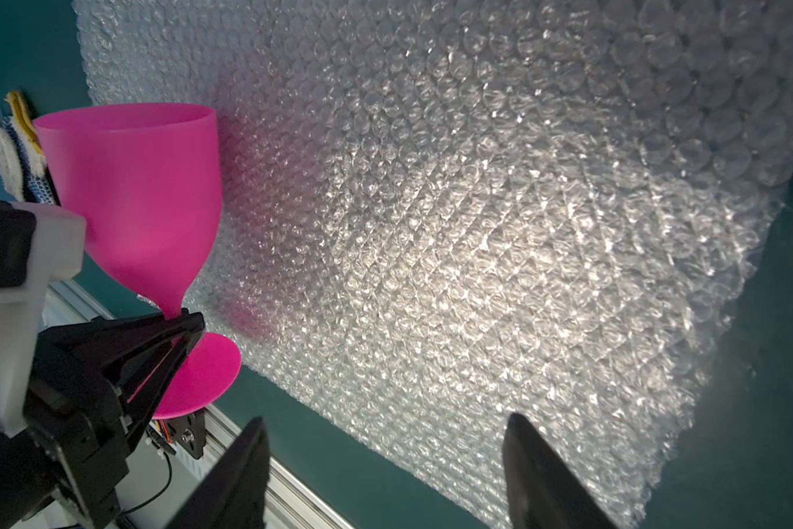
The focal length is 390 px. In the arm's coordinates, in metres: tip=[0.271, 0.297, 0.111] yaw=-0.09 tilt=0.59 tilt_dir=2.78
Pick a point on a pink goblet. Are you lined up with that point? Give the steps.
Pink goblet: at (137, 195)
Spot straight below the gripper: (498, 291)
Error right in the image ≈ -0.154 m
Error up in the image ≈ 0.034 m
Image right, in the arm's axes = (cos(yaw), sin(yaw)) = (cos(-0.09), sin(-0.09)) = (0.996, -0.090)
Image up, in the arm's axes = (-sin(yaw), cos(yaw)) = (0.090, 0.996)
Move = error right · image right + error up · image up = -0.154 · (0.996, -0.090) + 0.034 · (0.090, 0.996) = (-0.150, 0.048) m
Target = tip + move = (0.271, 0.297) + (-0.150, 0.048) = (0.121, 0.345) m
Length of the move = √((-0.150)² + 0.048²) = 0.157 m
Lined up (within 0.02 m)? 0.157 ≥ 0.02, so no
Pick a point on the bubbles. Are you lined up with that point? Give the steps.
Bubbles: at (242, 147)
Spot straight below the gripper: (498, 291)
Error right in the image ≈ -0.157 m
Error up in the image ≈ 0.049 m
Image right, in the arm's axes = (cos(yaw), sin(yaw)) = (cos(-0.09), sin(-0.09)) = (0.996, -0.090)
Image up, in the arm's axes = (-sin(yaw), cos(yaw)) = (0.090, 0.996)
Move = error right · image right + error up · image up = -0.157 · (0.996, -0.090) + 0.049 · (0.090, 0.996) = (-0.152, 0.063) m
Target = tip + move = (0.271, 0.297) + (-0.152, 0.063) = (0.119, 0.360) m
Length of the move = √((-0.152)² + 0.063²) = 0.165 m
Lined up (within 0.02 m)? 0.165 ≥ 0.02, so no
